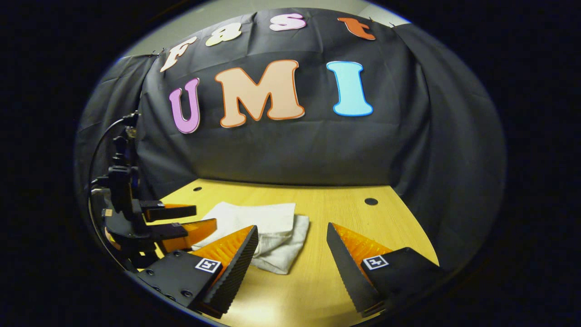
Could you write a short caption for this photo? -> Robot grippers reach toward a pile of cloth on a wooden table in front of a black curtain.
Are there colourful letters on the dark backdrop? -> Yes, there are.
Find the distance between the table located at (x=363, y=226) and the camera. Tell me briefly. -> About 371 millimeters.
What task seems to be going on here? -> Handling or folding cloth
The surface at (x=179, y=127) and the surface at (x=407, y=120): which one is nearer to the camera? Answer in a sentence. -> The nearer one is the surface at (x=407, y=120).
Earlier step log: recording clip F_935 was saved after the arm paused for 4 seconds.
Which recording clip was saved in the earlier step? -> The clip saved in the earlier step was F_935.
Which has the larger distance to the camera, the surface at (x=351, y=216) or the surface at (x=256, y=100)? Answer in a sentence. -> The farther one is the surface at (x=256, y=100).
